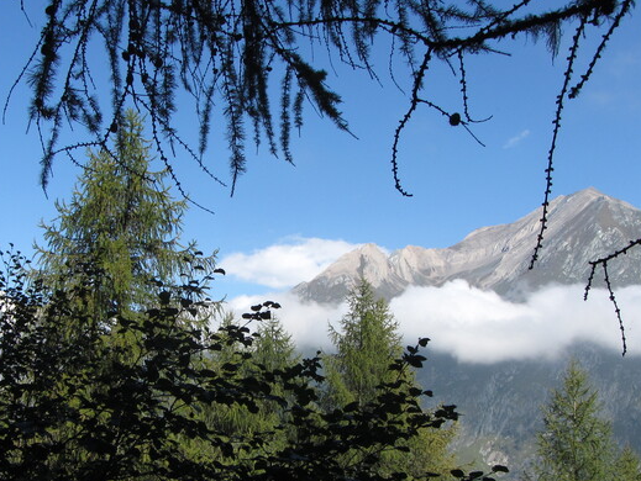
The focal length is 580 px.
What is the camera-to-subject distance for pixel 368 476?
110 inches

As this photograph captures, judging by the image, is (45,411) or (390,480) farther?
(45,411)

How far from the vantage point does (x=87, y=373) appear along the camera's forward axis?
4.73 meters

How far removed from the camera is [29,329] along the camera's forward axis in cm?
543

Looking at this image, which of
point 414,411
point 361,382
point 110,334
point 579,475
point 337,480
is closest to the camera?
point 337,480

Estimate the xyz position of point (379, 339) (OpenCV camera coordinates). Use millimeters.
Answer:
(1477, 2602, 15125)

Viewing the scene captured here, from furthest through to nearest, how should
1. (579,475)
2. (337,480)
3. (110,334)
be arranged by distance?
(579,475)
(110,334)
(337,480)

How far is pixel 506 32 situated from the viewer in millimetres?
1535

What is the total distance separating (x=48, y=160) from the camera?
2175 mm

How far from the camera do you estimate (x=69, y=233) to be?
9.66 meters

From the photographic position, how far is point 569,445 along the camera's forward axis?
17781 mm

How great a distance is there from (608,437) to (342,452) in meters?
18.0

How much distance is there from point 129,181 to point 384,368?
7492 mm

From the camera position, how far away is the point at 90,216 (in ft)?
31.2

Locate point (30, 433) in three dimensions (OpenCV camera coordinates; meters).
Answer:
(-1.67, 1.11, 3.06)

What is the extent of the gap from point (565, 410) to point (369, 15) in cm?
1849

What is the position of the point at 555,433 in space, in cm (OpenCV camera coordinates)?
(692, 584, 1795)

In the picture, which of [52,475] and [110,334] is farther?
[110,334]

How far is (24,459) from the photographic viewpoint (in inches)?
120

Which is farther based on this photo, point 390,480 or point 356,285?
point 356,285

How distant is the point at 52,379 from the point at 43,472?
1.75m

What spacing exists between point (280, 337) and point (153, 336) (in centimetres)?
1236

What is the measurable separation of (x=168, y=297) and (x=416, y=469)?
38.5 ft
